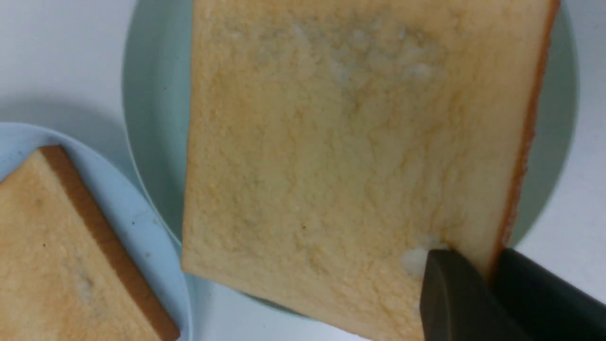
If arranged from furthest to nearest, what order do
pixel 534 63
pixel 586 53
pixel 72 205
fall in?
pixel 72 205
pixel 586 53
pixel 534 63

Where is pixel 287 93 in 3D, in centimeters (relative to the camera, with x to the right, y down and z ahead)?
(-0.6, -2.7, 13.8)

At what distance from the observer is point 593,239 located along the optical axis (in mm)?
183

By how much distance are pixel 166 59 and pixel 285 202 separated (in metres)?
0.111

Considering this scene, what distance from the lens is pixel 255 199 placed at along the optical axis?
0.145 meters

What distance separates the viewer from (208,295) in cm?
22.9

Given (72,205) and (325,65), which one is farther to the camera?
(72,205)

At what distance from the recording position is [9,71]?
241 millimetres

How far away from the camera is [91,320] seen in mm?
221

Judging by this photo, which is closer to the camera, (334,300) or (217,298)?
(334,300)

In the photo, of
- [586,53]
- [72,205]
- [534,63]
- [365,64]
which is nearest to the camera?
[534,63]

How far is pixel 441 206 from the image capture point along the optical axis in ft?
0.384

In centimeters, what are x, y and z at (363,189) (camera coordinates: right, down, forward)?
(1.7, 0.4, 12.8)

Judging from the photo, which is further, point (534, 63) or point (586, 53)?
point (586, 53)

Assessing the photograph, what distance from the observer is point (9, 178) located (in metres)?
0.225

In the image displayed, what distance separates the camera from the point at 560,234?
0.609ft

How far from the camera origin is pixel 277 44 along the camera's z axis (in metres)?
0.141

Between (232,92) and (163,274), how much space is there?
12.8 cm

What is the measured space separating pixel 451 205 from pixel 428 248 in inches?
0.54

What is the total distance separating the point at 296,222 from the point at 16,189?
170mm

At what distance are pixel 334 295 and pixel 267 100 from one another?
2.62 inches

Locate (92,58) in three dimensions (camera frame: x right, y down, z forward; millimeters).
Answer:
(-113, -62, 228)

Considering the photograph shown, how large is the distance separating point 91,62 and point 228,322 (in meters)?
0.156
